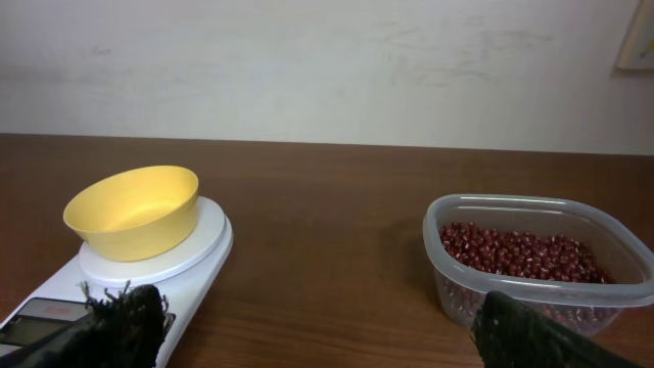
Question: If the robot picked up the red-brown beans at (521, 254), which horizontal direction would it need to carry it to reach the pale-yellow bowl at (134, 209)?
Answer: left

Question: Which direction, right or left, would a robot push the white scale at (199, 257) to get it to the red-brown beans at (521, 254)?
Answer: right

